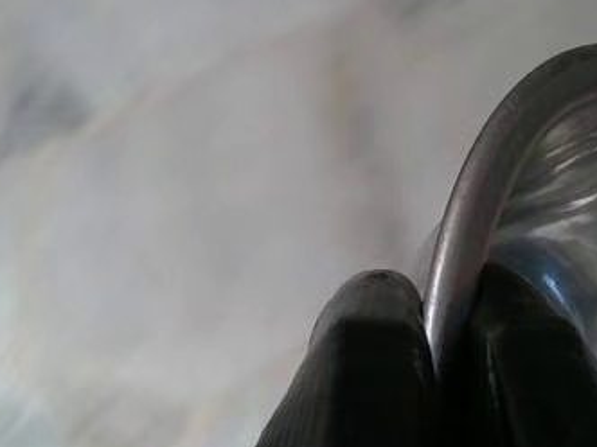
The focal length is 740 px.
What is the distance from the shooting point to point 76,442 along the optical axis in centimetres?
75.1

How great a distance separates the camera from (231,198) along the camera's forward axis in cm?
79.2

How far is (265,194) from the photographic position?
0.787 meters

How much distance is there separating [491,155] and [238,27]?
754mm

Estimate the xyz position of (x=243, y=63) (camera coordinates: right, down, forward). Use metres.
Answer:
(-0.057, -0.172, 0.804)

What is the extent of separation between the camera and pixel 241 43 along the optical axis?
0.807m

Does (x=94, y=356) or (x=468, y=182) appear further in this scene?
(x=94, y=356)

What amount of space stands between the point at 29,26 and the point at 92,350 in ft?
1.192

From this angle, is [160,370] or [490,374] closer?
[490,374]

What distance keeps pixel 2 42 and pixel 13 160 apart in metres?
0.132

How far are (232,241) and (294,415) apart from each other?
0.724 metres

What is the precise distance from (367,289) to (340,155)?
70.7 centimetres

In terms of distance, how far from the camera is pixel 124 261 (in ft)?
2.623

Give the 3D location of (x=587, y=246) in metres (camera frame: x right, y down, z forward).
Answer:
(0.060, 0.005, 0.147)

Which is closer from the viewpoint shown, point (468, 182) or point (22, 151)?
point (468, 182)

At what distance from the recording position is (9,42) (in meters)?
0.844

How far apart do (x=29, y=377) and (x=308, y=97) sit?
1.356 ft

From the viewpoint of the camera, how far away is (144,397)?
753 mm

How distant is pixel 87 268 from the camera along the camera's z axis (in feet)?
2.643

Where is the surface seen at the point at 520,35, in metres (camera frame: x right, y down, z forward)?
(0.238, -0.202, 0.767)

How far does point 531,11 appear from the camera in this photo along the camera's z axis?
76.9cm
